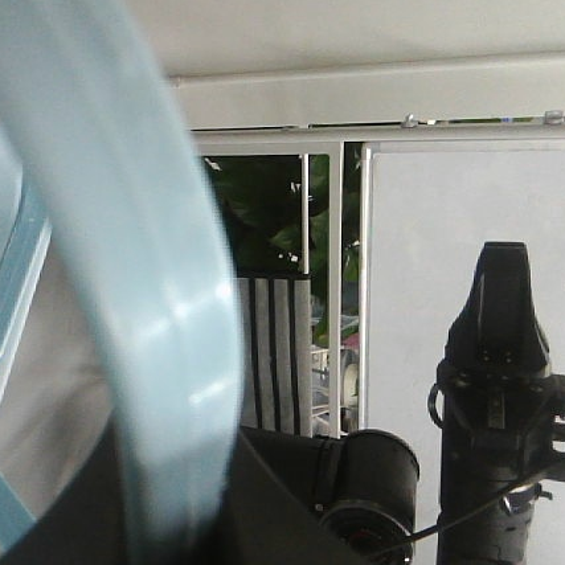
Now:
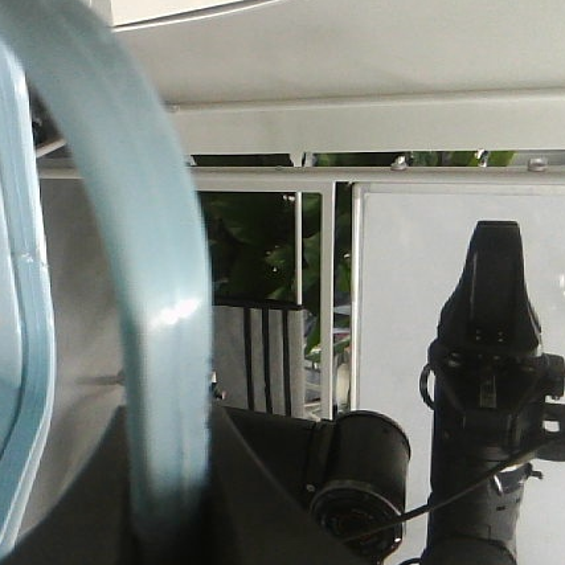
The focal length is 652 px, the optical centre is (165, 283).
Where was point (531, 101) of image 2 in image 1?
[542, 64]
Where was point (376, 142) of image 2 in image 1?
[384, 112]
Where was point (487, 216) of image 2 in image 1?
[500, 175]
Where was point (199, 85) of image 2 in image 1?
[203, 56]
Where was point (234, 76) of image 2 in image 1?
[239, 46]
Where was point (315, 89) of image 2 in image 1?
[322, 57]
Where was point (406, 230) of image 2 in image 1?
[417, 192]
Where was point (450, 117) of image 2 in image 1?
[460, 83]
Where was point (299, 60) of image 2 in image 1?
[305, 28]
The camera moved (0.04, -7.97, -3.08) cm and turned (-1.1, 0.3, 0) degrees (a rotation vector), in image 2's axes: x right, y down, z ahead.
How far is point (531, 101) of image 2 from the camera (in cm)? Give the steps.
In image 1: (542, 64)
Lens distortion: small
With the camera's turn undone = (542, 64) rotated by (1.1, -0.3, 0) degrees = (540, 51)
Shift in y = 51 - 101 = -50 px
Pixels from centre = 51 - 283 = -232 px
Depth = (focal length · move down - pixels from centre · move ahead) / shift = (652 · (-7.97) - (-232) · (-3.08)) / (-50) = (-5196.44 - 714.56) / (-50) = -5911 / (-50) = 118.2 cm
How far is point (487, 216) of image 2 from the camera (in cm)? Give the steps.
In image 1: (500, 175)
Lens distortion: small
With the camera's turn undone = (500, 175) rotated by (1.1, -0.3, 0) degrees = (497, 162)
Shift in y = 162 - 216 = -54 px
Pixels from centre = 162 - 283 = -121 px
Depth = (focal length · move down - pixels from centre · move ahead) / shift = (652 · (-7.97) - (-121) · (-3.08)) / (-54) = (-5196.44 - 372.68) / (-54) = -5569.12 / (-54) = 103.1 cm
